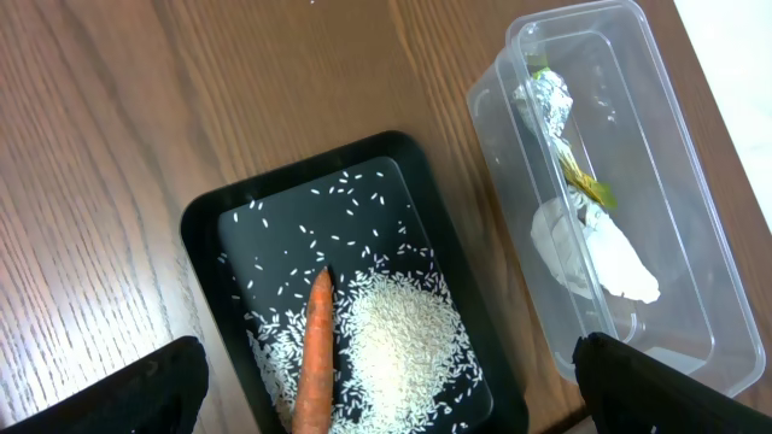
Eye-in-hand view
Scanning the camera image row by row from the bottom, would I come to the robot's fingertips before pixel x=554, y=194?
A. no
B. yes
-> B. yes
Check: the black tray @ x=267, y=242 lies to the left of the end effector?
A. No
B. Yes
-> B. Yes
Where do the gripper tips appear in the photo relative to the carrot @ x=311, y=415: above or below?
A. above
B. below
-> A. above
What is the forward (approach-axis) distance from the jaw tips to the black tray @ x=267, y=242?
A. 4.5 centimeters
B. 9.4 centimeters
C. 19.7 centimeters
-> C. 19.7 centimeters
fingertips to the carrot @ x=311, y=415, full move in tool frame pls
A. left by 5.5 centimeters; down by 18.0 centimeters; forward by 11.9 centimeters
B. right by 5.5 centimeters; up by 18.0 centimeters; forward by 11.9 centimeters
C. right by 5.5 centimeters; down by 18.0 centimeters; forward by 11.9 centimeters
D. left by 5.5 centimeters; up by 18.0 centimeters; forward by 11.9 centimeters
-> A. left by 5.5 centimeters; down by 18.0 centimeters; forward by 11.9 centimeters
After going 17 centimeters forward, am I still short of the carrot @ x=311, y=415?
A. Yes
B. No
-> B. No
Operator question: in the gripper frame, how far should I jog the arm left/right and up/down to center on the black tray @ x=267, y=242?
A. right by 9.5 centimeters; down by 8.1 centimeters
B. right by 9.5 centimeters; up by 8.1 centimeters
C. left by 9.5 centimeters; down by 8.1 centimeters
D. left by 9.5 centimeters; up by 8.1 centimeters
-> C. left by 9.5 centimeters; down by 8.1 centimeters
